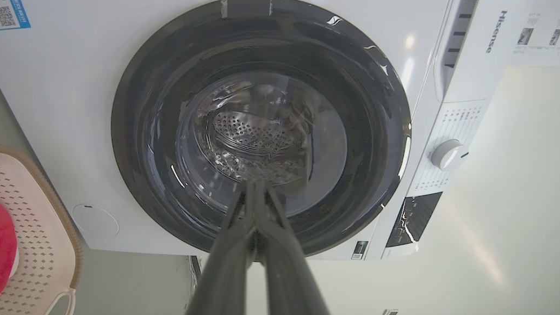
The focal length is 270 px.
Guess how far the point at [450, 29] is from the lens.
367 mm
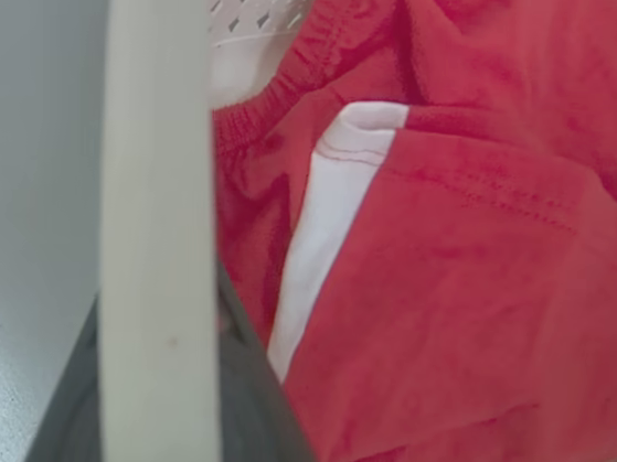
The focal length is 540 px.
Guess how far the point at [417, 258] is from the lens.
160 mm
